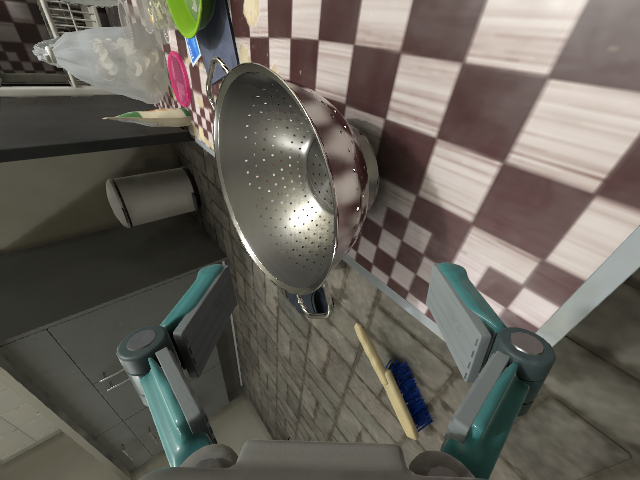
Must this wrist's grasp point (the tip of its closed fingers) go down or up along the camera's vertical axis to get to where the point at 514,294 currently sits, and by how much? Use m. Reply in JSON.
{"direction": "down", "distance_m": 0.028}

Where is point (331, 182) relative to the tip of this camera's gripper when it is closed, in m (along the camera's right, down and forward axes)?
(0.004, -0.064, 0.066)

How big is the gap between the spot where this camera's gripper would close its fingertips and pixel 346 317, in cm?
64.9

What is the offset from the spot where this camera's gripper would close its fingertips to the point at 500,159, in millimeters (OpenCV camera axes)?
(143, -87, 87)

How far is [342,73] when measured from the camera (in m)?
0.313

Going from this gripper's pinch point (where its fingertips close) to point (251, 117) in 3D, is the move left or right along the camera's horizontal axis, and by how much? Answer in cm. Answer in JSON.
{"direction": "left", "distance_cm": 9.0}

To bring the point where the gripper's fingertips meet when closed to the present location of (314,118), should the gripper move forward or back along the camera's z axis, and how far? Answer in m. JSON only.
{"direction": "forward", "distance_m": 0.076}

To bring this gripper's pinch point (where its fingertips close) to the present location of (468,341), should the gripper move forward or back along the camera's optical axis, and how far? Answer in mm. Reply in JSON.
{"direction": "back", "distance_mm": 40}

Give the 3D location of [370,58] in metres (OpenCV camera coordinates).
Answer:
(0.052, -0.188, 0.280)

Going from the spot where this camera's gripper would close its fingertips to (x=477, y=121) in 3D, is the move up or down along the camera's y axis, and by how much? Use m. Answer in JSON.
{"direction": "up", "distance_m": 0.120}

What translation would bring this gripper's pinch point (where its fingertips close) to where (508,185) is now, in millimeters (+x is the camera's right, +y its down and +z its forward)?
(151, -66, 88)

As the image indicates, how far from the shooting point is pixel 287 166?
1.295 feet

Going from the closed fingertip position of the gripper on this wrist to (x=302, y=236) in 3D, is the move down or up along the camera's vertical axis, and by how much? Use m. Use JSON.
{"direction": "up", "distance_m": 0.027}

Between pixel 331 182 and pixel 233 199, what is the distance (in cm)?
23.2

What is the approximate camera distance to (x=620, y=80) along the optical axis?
0.529 feet

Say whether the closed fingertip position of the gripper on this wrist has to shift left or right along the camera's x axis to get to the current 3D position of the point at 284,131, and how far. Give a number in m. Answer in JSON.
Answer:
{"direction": "left", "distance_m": 0.052}

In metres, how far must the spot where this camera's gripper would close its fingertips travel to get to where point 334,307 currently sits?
0.670

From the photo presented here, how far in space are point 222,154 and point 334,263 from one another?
222mm

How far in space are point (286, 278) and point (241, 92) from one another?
8.61 inches

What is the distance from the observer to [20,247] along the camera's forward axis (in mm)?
1323
